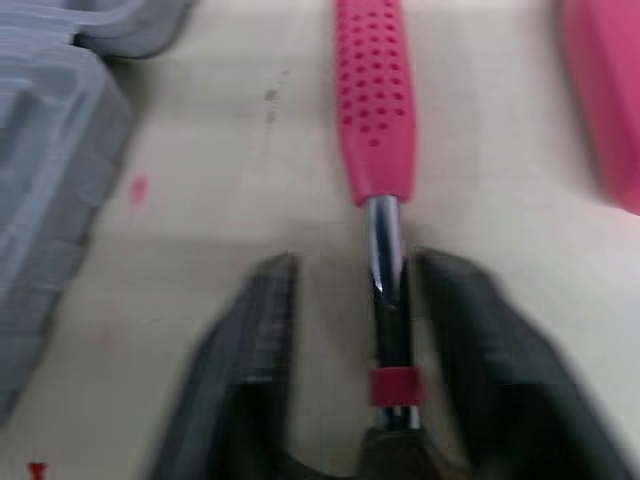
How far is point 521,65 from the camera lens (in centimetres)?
11.9

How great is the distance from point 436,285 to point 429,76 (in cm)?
7.0

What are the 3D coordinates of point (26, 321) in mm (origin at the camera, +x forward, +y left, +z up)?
(97, 74, -20)

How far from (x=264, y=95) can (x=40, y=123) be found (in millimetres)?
67

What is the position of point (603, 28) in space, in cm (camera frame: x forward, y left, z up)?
(10.0, -7.3, 5.5)

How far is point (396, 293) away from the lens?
9.1cm

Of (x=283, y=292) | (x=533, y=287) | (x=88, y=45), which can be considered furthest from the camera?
(x=88, y=45)

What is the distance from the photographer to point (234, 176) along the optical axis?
0.377 feet

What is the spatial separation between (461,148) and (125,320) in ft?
0.340

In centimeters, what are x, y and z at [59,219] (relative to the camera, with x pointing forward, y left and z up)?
(10.1, 6.8, 0.6)

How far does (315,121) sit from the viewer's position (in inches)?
4.67

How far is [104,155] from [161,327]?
53 millimetres

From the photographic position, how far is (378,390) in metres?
0.087

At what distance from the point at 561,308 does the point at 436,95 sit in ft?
0.226

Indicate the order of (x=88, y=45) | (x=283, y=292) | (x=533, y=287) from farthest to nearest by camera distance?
(x=88, y=45), (x=533, y=287), (x=283, y=292)

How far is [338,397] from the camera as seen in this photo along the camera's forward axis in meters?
0.092

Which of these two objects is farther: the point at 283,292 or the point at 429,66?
the point at 429,66

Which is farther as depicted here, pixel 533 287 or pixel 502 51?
pixel 502 51

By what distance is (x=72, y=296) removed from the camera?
0.347 feet

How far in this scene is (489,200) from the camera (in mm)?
106

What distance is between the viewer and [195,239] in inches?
4.29

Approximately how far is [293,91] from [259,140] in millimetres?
20
